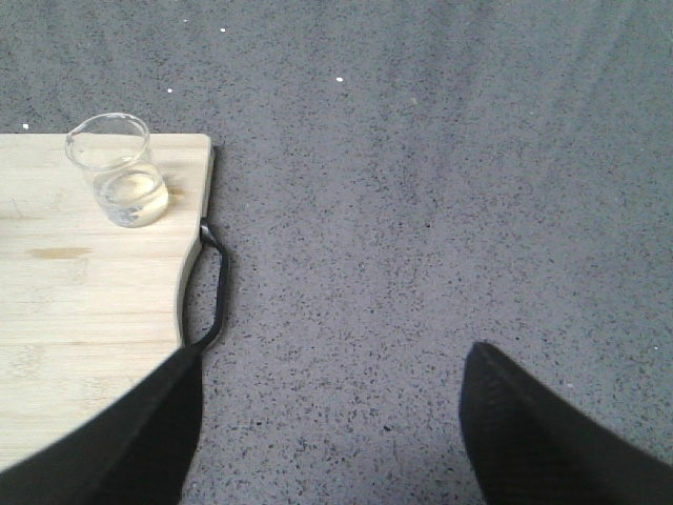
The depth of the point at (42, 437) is 27.2 centimeters.
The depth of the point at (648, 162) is 42.8 centimeters.
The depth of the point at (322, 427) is 29.6 centimeters.
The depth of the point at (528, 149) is 43.3 centimeters.
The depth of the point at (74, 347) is 30.1 centimeters.
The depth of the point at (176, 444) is 9.3 centimeters.
